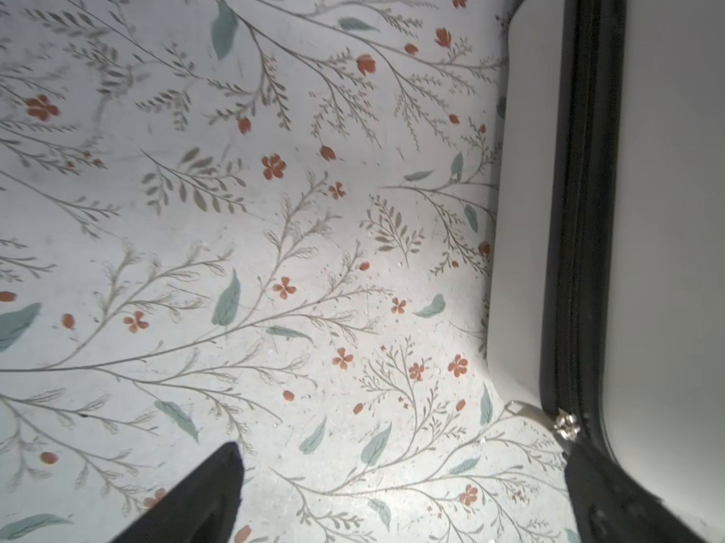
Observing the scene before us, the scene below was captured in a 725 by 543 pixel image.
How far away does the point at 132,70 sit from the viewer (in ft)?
0.749

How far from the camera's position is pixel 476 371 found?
26.1 cm

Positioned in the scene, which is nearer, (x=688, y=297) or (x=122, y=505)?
(x=688, y=297)

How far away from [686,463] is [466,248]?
0.182m

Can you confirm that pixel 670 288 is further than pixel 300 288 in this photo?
No

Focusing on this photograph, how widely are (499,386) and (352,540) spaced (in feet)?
0.480

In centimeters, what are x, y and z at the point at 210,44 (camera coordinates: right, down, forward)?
(-10.0, -14.3, 23.8)

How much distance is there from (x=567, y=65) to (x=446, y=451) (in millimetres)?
262

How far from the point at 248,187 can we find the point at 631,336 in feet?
0.770

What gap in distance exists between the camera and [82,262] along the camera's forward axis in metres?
0.218

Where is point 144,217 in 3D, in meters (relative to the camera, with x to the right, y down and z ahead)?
(-0.133, -0.031, 0.225)

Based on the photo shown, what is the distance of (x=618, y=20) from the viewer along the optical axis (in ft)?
0.500

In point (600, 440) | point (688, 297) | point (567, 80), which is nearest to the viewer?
point (688, 297)

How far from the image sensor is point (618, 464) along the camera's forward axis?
0.139 metres

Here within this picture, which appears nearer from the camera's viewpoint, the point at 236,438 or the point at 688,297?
the point at 688,297

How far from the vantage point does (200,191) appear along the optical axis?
232mm

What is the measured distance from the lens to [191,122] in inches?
9.17

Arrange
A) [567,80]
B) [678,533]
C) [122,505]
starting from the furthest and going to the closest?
[122,505] > [567,80] > [678,533]

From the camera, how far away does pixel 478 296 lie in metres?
0.265

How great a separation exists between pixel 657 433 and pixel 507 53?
29.6 centimetres

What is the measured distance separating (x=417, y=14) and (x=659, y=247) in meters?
0.251

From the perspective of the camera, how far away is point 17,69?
0.715 feet

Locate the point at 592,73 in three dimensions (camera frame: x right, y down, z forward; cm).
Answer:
(12.3, -9.9, 16.2)
